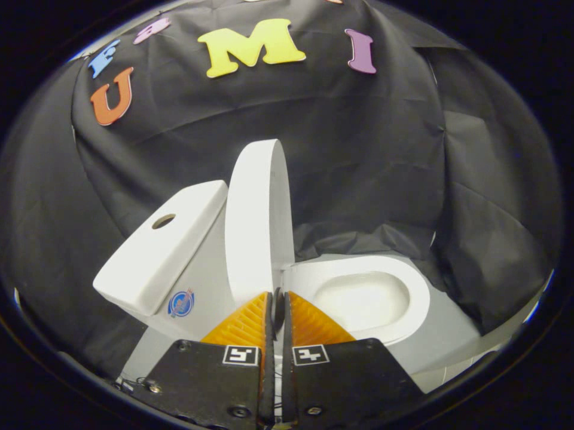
Query: Looking at this photo, what's the depth of the tank at pixel (155,257)?
A. 188 mm
B. 108 mm
Result: A. 188 mm
Query: Looking at this photo, what's the depth of the small round sticker at pixel (180,303)?
A. 58 mm
B. 107 mm
C. 367 mm
D. 198 mm
Result: D. 198 mm
Query: Looking at this photo, what's the depth of the white toilet lid at pixel (250,227)?
A. 58 mm
B. 140 mm
C. 91 mm
Result: B. 140 mm
Query: Looking at this photo, what's the depth of the open bowl at pixel (364,298)?
A. 332 mm
B. 506 mm
Result: B. 506 mm
